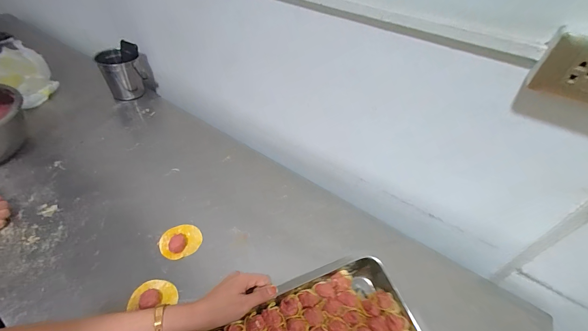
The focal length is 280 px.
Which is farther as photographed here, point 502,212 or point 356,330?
point 502,212

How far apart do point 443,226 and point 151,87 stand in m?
1.038

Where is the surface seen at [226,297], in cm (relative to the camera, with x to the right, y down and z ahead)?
(-9.6, 18.8, 39.8)

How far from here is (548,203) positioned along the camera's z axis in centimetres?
52.5

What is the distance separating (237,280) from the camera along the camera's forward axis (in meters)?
0.421

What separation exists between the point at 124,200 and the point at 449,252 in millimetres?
785

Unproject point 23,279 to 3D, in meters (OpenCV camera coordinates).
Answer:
(-0.504, 0.213, 0.522)

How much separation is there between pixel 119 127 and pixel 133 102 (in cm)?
10.6

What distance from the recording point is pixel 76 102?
0.968 metres

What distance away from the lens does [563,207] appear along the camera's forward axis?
512 millimetres

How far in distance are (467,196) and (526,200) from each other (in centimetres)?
9.9

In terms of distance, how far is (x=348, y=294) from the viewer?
444 millimetres

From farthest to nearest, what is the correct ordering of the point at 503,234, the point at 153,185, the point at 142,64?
the point at 142,64 > the point at 153,185 > the point at 503,234

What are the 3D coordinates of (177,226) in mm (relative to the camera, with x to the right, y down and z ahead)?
(-261, 136, 628)

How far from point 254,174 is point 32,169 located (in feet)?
1.812

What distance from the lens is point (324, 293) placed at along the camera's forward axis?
0.441m

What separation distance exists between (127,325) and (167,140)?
610 mm

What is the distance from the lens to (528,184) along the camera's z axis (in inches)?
20.97

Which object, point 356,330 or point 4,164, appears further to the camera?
point 4,164

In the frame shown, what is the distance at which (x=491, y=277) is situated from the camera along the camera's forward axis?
0.601 metres

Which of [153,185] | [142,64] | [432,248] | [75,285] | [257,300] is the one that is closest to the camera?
[257,300]

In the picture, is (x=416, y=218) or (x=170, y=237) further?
(x=416, y=218)

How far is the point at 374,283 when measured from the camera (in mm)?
472
